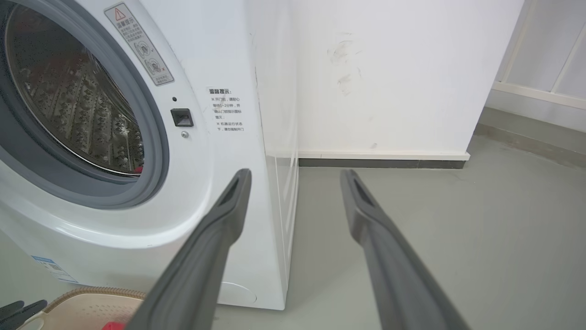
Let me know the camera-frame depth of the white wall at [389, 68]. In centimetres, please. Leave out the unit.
75.1
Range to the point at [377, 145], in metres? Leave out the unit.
0.906
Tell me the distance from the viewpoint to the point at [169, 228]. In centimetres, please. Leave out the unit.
39.4
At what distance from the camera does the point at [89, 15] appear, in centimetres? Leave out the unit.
21.6
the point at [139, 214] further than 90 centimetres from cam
No.
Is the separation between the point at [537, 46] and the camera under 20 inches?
No.
